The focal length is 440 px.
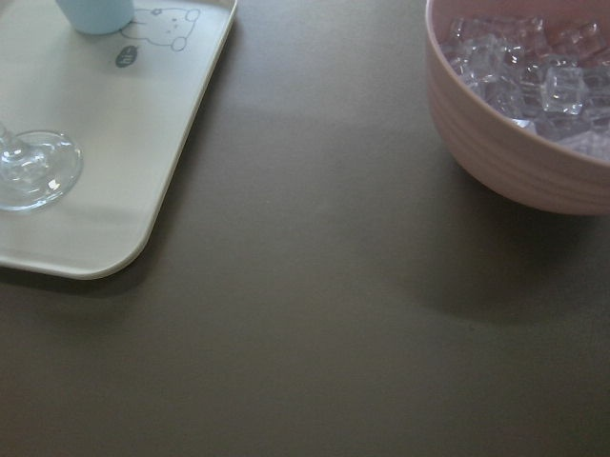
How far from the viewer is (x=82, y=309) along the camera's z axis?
257mm

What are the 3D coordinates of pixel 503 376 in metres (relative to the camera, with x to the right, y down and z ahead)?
(0.109, 0.080, 0.243)

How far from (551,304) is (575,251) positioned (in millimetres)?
44

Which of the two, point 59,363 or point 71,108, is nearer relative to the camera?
point 59,363

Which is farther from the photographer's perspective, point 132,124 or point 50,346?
point 132,124

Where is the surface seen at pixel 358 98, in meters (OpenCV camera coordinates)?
(0.043, -0.107, 0.358)

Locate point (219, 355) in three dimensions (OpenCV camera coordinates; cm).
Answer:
(-4.8, 7.0, 24.8)

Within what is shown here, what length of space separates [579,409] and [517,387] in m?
0.034

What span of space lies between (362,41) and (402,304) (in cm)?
25.4

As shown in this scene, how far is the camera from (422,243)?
28.6 cm

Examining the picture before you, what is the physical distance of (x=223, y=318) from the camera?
260mm

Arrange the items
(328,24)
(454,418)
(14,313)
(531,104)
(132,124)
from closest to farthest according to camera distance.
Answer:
(454,418)
(14,313)
(531,104)
(132,124)
(328,24)

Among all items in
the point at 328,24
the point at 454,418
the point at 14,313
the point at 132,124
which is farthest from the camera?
the point at 328,24

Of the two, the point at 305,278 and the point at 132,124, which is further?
the point at 132,124

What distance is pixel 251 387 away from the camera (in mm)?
239

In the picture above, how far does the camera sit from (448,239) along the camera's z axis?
288mm

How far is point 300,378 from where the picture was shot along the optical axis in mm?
243

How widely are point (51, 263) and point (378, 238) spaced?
204 millimetres

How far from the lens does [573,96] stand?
287 mm

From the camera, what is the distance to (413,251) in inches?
11.16

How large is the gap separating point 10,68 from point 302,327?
0.328 meters

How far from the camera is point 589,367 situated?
0.809ft

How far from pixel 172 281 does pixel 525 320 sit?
212mm
